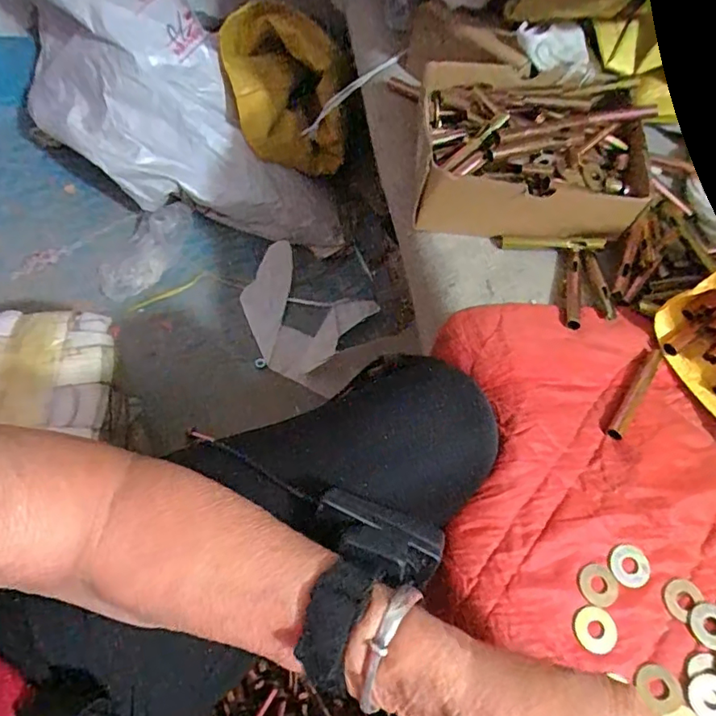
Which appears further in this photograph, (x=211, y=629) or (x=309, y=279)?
(x=309, y=279)

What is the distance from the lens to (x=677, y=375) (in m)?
0.41

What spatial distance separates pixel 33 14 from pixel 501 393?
3.125 ft

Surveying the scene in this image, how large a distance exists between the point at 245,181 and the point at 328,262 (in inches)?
8.09

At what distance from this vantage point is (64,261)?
927 mm

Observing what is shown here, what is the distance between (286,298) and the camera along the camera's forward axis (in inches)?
38.44

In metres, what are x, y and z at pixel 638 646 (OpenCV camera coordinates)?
(0.167, 0.171, 0.318)

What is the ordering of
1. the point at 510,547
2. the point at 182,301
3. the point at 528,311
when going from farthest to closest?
1. the point at 182,301
2. the point at 528,311
3. the point at 510,547

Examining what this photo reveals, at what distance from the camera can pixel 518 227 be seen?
46.5cm

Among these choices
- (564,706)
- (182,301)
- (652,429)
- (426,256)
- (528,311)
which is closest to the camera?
(564,706)

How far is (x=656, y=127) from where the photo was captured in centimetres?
56.6

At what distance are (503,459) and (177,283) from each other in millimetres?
766

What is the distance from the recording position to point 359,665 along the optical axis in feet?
0.79

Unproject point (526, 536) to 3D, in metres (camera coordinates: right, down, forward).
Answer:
(0.107, 0.114, 0.341)

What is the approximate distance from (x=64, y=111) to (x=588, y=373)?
922 millimetres

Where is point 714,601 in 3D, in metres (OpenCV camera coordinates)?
(0.222, 0.151, 0.332)

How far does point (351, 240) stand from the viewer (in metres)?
1.03

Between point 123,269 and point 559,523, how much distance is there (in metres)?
0.82

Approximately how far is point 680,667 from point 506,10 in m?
0.57

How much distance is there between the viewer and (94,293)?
0.90 metres

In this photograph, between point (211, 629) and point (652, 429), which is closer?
point (211, 629)

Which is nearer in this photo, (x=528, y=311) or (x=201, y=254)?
(x=528, y=311)

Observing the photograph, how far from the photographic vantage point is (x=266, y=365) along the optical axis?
892mm
